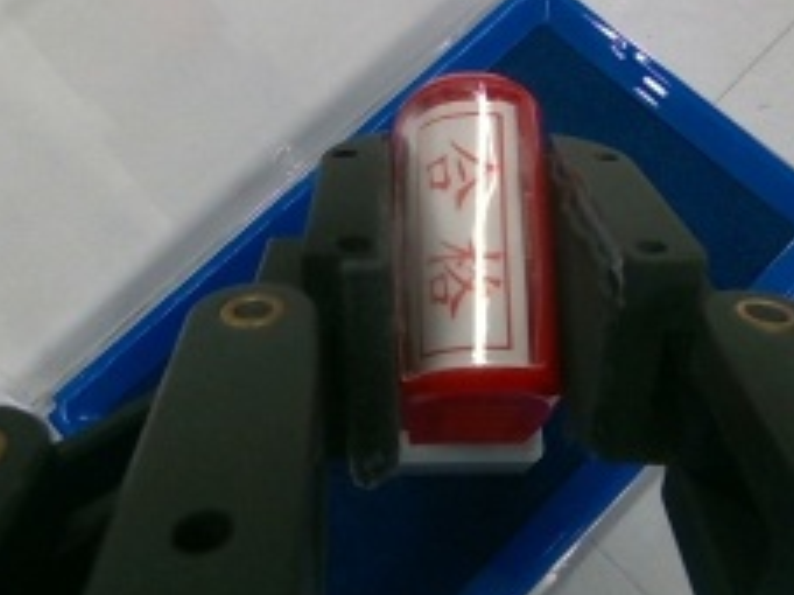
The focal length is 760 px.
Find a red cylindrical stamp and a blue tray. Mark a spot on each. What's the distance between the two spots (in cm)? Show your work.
Red cylindrical stamp: at (473, 267), depth ≈ 10.0 cm
Blue tray: at (445, 544), depth ≈ 12.9 cm
Difference across the image ≈ 4.7 cm
Depth difference = 12.9 − 10.0 = 2.9 cm
Distance = √(difference across the image² + depth difference²) = √(4.7² + 2.9²) = 5.5 cm
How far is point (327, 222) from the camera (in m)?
0.090
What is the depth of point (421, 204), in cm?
10.5
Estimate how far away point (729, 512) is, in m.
0.075
